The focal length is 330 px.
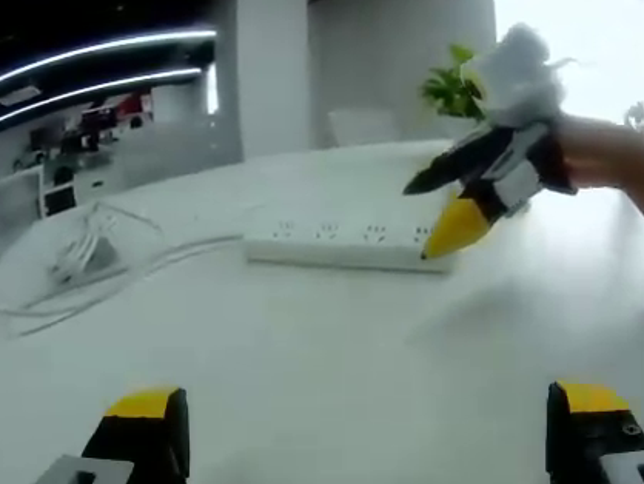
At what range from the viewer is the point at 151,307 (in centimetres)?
25.0

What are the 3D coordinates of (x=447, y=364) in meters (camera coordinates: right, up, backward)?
(0.073, -0.073, -0.173)

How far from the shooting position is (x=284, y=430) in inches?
5.60

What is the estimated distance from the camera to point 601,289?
0.693 ft

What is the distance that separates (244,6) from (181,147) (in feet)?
8.815

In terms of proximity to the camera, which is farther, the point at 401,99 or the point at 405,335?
the point at 401,99

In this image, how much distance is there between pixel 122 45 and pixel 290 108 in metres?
2.540

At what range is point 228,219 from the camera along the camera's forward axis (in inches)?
17.50

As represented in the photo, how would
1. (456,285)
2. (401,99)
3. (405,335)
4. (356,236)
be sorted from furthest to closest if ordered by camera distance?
(401,99) → (356,236) → (456,285) → (405,335)

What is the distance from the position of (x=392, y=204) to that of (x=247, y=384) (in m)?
0.350

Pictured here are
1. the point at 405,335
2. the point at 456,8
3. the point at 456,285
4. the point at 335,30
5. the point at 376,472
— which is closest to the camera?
the point at 376,472

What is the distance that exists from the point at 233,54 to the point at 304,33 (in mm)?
926

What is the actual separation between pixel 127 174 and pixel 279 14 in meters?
3.046

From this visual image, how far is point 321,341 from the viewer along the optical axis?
205 millimetres

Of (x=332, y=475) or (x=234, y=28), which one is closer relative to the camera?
(x=332, y=475)

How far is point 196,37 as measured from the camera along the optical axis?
3.499 m

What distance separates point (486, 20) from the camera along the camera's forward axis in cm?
190.9

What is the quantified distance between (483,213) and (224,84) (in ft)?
12.390

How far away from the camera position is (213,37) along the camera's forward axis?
3263mm

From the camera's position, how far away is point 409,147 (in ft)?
3.772

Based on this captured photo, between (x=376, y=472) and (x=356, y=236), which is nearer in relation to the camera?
(x=376, y=472)

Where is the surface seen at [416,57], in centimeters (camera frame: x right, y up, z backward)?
(83.1, 169.5, -256.4)

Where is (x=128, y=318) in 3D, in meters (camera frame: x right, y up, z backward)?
(-0.164, -0.064, -0.235)
